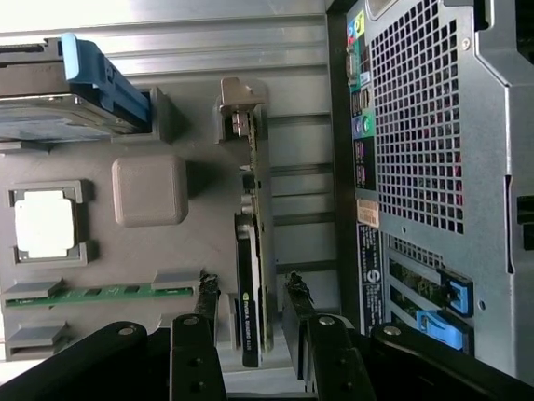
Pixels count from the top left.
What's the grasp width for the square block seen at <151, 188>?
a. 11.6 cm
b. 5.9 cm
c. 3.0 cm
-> c. 3.0 cm
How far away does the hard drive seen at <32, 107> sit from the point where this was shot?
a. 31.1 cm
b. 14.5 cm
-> b. 14.5 cm
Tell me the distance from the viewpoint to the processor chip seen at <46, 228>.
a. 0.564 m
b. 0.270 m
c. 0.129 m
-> b. 0.270 m
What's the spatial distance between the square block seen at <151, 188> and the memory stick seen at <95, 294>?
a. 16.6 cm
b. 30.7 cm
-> a. 16.6 cm
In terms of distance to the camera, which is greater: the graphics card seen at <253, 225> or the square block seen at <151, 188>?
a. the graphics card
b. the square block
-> a. the graphics card
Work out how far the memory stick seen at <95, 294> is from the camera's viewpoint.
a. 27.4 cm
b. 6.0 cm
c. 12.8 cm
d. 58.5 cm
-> a. 27.4 cm
